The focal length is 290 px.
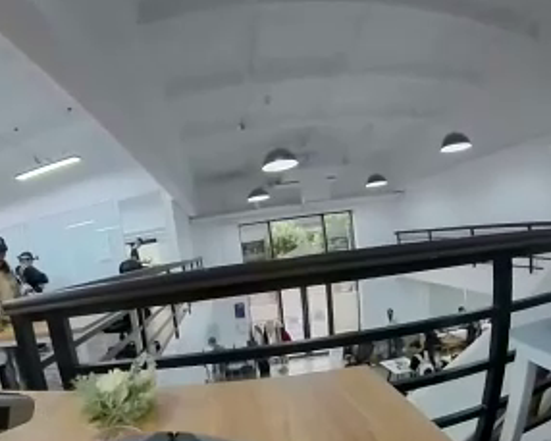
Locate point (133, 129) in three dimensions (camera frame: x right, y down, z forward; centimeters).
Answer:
(-119.6, -86.4, 243.1)

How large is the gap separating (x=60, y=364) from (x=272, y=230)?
6.807m

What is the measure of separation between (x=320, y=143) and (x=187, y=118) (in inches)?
114.22

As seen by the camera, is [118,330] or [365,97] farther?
[365,97]

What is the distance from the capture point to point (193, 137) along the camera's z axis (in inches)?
224.90

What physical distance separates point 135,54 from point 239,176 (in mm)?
4034

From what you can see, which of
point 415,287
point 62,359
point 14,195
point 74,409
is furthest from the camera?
point 415,287

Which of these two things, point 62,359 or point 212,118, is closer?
point 62,359

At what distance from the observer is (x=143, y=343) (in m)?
1.836

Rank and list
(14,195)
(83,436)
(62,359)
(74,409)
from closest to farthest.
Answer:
(83,436) < (74,409) < (62,359) < (14,195)

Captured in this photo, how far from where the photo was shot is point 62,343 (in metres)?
0.640

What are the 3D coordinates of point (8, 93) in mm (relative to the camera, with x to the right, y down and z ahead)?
(-3344, -2013, 2892)

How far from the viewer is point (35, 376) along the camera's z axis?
617 millimetres

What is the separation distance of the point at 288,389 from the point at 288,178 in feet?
21.520

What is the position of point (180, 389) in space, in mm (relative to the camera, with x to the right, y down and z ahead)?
(-200, 381, 559)

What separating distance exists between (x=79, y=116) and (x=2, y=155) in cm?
186.1

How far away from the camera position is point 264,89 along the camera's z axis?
4.824 meters

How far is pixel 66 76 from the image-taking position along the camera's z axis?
4.452 feet

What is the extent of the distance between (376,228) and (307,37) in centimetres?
504.5

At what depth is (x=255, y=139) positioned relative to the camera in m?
6.155

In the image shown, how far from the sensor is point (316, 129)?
6403 mm

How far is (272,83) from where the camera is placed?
4699 mm

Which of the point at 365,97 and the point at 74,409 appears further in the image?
the point at 365,97
